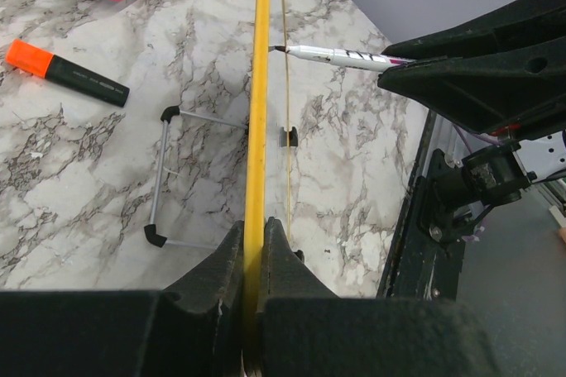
The side offset from the fingertips to the orange cap works out to twenty-two centimetres to the left.
The fingertips would draw even with the orange cap after a forward move of twenty-one centimetres.
The yellow strip located at (x=254, y=219) is located three centimetres from the end effector's fingertips.
